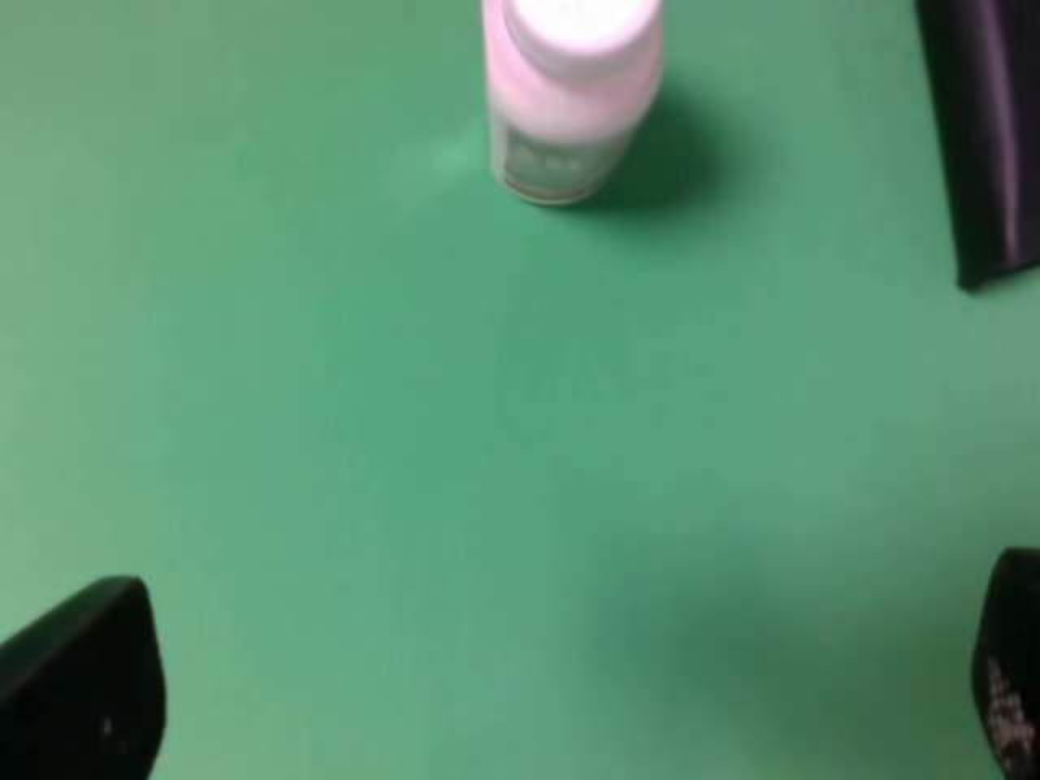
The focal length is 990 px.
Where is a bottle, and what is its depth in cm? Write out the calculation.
Position in the image: (569, 98)
Edges: (489, 103), (652, 103)
Size in pixels = 652 - 489 = 163 px
Actual size ≈ 4.9 cm
Depth = focal length × actual size / size in pixels = 990 × 4.9 / 163 = 29.8 cm
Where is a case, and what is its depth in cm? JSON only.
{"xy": [983, 137], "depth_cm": 37.6}
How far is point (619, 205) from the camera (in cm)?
40.1
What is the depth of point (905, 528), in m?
0.402
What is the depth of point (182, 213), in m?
0.395
